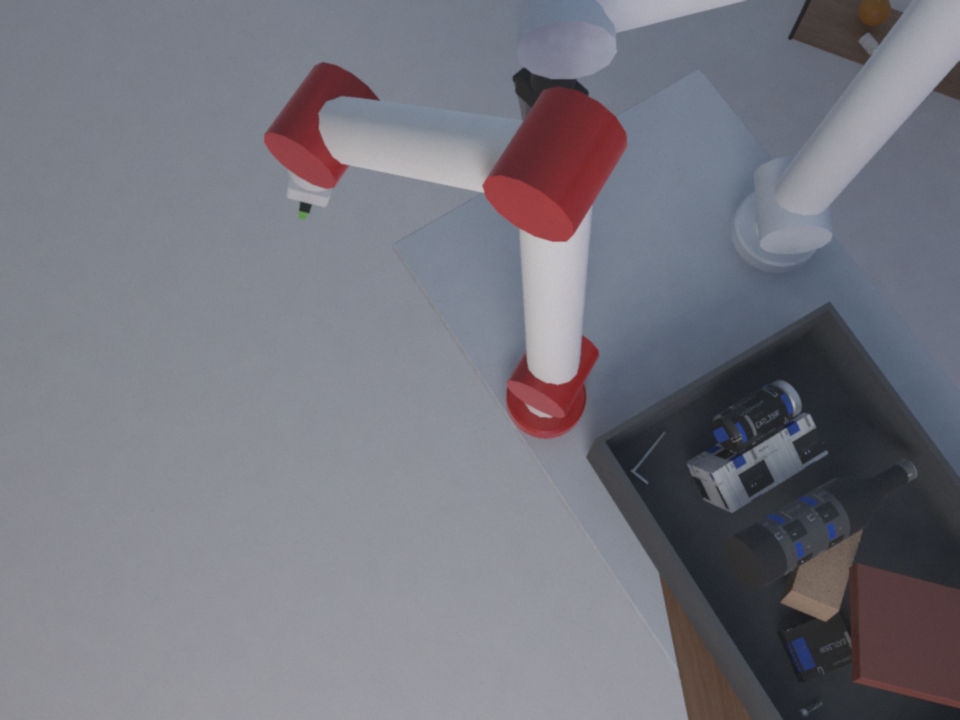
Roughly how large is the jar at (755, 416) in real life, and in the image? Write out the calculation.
Real size ≈ 12.7 cm
Edge pixels: (718, 440), (795, 391)
Size in pixels = √((795 - 718)² + (440 - 391)²) = 91 px
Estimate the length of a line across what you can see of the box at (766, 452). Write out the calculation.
Real size ≈ 18.6 cm
Edge pixels: (700, 492), (814, 424)
Size in pixels = √((814 - 700)² + (492 - 424)²) = 133 px
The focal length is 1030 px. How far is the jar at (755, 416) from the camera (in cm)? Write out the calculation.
Distance = focal length · real size / size in pixels = 1030 · 12.7 / 91 = 143.7 cm
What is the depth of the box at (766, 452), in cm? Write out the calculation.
Distance = focal length · real size / size in pixels = 1030 · 18.6 / 133 = 144.0 cm
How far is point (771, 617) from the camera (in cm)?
146.3
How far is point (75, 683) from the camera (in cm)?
222.2
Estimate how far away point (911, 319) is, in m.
2.489
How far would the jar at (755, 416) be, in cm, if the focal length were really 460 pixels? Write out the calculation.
Distance = focal length · real size / size in pixels = 460 · 12.7 / 91 = 64.2 cm
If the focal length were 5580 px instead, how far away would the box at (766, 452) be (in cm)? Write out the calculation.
Distance = focal length · real size / size in pixels = 5580 · 18.6 / 133 = 780.4 cm
